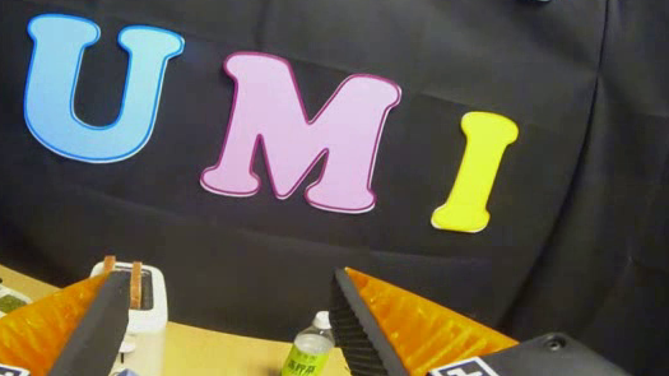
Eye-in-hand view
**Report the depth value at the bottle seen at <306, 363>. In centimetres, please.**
56.7

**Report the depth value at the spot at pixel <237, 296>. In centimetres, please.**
81.8

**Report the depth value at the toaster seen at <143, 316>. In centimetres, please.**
50.4

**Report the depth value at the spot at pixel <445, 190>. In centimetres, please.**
87.3

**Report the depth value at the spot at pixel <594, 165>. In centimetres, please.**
96.5

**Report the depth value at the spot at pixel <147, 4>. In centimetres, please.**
63.7

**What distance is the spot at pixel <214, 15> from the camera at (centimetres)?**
67.5

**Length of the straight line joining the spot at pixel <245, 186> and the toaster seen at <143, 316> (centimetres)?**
34.3

